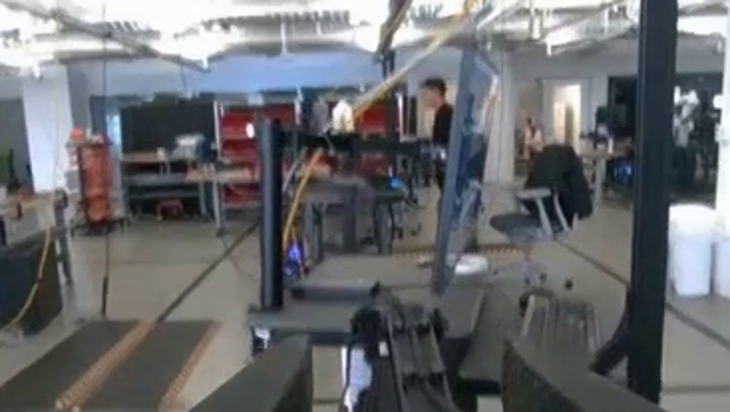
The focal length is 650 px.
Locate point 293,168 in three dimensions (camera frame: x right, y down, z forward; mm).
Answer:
(-152, -78, 1366)

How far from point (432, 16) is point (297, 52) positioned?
130.0 cm

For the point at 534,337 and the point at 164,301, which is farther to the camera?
the point at 164,301

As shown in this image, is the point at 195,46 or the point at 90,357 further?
the point at 195,46

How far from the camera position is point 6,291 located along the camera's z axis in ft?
15.03

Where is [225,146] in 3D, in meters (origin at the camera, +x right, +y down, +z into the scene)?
(-1.390, -0.586, 6.433)

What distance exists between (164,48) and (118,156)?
112.5cm

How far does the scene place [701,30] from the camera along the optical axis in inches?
217.94

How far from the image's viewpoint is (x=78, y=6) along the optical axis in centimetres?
569.9

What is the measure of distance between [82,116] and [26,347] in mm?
2666

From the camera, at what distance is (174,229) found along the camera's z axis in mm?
6914

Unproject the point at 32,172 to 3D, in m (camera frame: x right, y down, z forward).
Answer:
(-3.098, -0.313, 5.935)

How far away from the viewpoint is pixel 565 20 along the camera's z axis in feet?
19.14

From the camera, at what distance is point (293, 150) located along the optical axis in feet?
4.40

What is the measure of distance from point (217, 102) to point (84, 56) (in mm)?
1261

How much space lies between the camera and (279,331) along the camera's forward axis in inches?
50.32

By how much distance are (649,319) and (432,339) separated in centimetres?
43.6

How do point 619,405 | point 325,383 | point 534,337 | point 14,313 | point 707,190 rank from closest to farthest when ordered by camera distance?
point 619,405 < point 534,337 < point 325,383 < point 14,313 < point 707,190

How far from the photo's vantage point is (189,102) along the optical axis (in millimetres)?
6289

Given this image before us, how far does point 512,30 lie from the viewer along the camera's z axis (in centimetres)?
586.6

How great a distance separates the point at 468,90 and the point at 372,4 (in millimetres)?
5032

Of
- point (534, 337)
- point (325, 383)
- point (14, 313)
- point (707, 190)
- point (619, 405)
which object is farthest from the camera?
point (707, 190)

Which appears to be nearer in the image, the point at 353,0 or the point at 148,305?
the point at 148,305
